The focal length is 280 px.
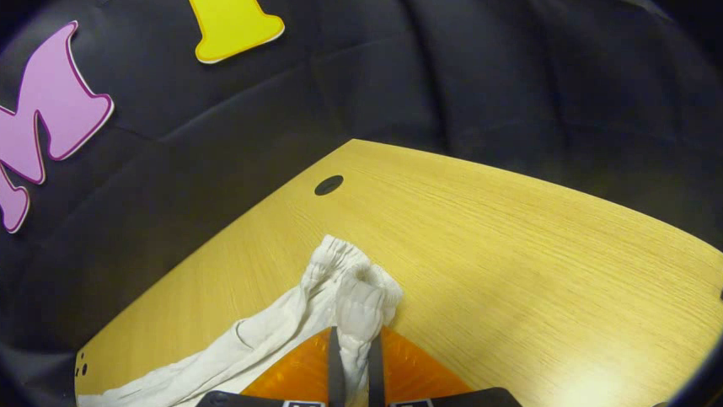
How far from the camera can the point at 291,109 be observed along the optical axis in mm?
496

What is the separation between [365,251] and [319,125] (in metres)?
0.38

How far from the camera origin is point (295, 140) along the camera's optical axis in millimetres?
535

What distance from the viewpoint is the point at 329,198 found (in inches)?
16.77

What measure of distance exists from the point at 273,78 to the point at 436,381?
1.764ft

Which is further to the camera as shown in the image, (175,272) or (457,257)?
(175,272)

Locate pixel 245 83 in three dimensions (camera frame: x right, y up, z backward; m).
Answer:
(-0.207, 0.249, -0.414)

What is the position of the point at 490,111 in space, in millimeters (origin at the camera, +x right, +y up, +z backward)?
(276, 224, -500)

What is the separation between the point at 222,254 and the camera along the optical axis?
42.0 cm

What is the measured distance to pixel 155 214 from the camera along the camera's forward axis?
0.40 meters

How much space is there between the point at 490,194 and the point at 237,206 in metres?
0.47

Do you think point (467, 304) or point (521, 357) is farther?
point (467, 304)

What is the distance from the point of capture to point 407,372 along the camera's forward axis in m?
0.09

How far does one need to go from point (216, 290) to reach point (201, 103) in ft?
1.16

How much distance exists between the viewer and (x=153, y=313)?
344mm

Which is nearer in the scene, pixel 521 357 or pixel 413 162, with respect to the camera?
pixel 521 357

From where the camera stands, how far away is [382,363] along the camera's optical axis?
3.75 inches

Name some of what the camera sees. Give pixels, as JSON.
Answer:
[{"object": "gathered elastic waist", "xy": [356, 283]}]
